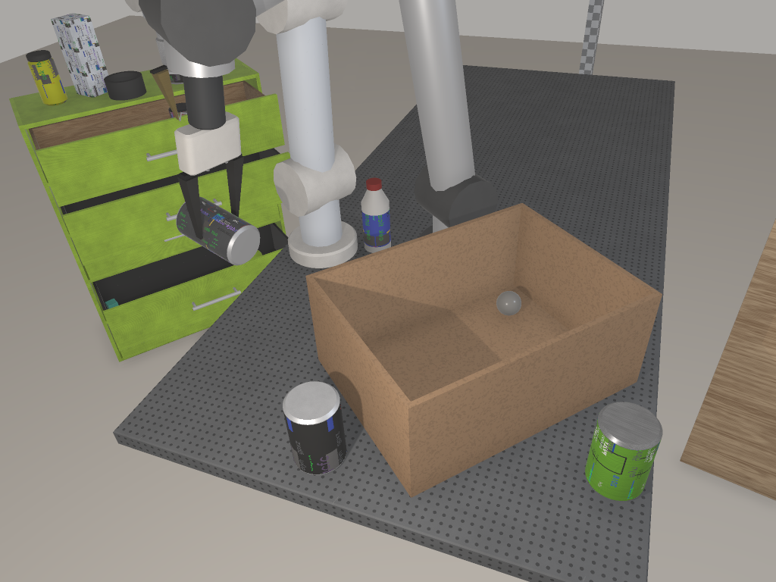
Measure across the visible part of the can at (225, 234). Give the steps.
Actual span ≈ 13.4 cm
Edge pixels: (180, 207), (255, 252)
Apparent span = √((255 − 180)² + (252 − 207)²) = 87 px
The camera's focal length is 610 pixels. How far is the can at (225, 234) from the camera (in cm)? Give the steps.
Depth = focal length × actual span ÷ apparent span = 610 × 13.4 ÷ 87 = 94.0 cm
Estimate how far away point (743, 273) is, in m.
2.293
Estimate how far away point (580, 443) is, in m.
0.846
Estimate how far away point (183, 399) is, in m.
0.943
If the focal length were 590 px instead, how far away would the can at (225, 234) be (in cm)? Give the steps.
Depth = focal length × actual span ÷ apparent span = 590 × 13.4 ÷ 87 = 90.9 cm
